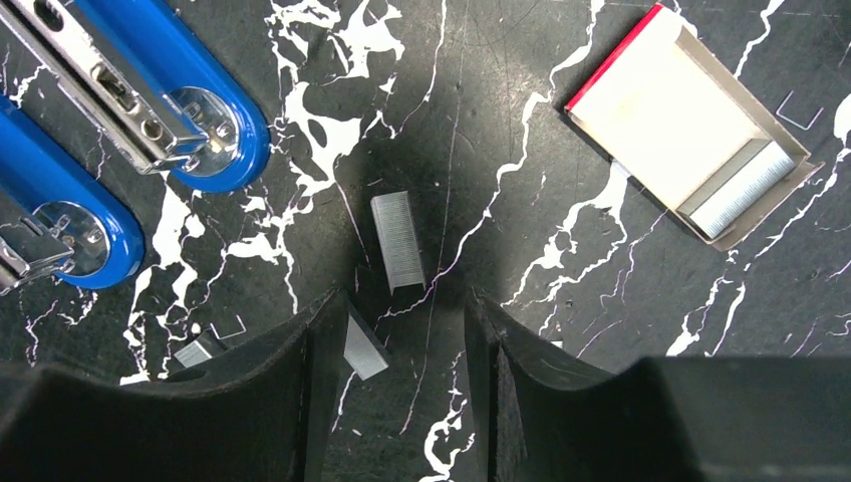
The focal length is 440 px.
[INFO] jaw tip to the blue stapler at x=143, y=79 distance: 10 cm
